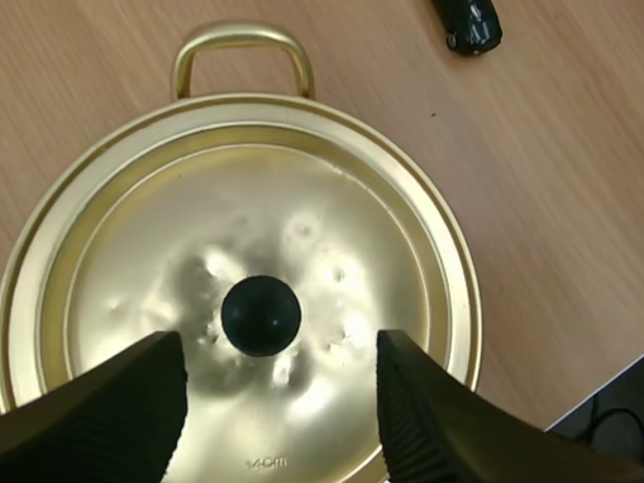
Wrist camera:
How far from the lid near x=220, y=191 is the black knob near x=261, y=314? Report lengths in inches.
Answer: That's roughly 2.0 inches.
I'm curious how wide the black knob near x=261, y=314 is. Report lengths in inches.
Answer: Around 1.0 inches across.
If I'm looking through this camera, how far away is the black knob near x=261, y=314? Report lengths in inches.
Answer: Roughly 6.4 inches from the viewpoint.
